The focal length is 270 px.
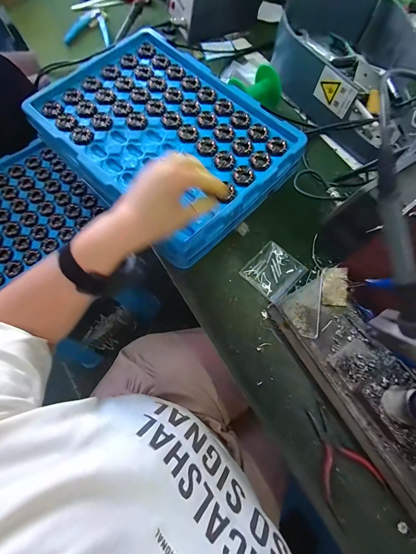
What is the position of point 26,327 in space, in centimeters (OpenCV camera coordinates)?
(-20.5, 5.7, 30.4)

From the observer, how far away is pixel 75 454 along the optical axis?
0.674ft

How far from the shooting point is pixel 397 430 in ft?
0.887

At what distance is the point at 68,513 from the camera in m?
0.172

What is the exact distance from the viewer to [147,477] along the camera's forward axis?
22.5 cm

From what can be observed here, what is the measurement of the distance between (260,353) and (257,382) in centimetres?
3.8

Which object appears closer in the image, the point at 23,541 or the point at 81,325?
the point at 23,541

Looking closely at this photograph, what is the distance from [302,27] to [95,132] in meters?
0.471

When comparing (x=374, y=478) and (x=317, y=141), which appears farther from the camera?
(x=317, y=141)

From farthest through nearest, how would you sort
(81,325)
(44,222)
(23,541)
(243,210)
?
(81,325) > (44,222) > (243,210) > (23,541)

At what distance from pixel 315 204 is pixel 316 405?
11.51 inches

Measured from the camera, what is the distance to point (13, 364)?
0.834ft

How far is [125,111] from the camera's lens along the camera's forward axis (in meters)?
0.434

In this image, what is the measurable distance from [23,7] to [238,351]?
0.907 metres

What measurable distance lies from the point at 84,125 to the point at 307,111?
0.405 metres

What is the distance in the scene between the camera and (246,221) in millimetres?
442

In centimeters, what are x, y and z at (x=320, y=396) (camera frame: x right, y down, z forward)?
(14.7, 15.7, 35.2)

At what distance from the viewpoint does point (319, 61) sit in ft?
1.441

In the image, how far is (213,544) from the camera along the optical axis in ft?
0.750

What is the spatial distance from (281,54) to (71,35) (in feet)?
1.438

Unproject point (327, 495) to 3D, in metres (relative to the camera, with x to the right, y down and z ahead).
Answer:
(0.138, 0.253, 0.312)

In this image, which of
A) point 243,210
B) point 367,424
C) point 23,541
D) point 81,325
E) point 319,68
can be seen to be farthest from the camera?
point 81,325

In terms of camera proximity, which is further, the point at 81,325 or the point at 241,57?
the point at 81,325
